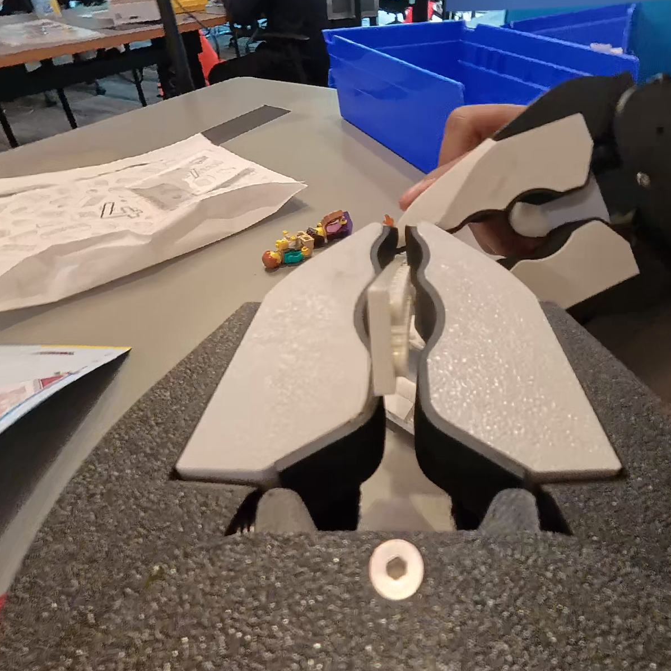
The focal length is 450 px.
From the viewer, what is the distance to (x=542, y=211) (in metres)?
0.184

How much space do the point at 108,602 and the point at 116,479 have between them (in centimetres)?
1.6

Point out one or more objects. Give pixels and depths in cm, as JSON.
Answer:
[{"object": "grey tabletop", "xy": [211, 295], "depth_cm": 31.0}]

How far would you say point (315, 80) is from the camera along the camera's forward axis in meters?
1.978

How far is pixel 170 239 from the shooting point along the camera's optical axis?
1.083ft

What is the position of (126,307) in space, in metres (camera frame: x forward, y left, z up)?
(0.308, 0.128, 0.024)

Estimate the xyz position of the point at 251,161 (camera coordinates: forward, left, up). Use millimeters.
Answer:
(442, 80, 179)

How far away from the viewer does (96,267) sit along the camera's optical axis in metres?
0.312

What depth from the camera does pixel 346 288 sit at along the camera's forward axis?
99 mm

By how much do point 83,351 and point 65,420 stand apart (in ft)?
0.134

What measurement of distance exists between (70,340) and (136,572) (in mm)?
262

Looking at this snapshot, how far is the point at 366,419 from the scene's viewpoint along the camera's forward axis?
74 mm

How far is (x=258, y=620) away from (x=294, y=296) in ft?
0.194

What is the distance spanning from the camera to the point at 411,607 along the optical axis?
5.2 centimetres

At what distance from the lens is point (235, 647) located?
0.052m
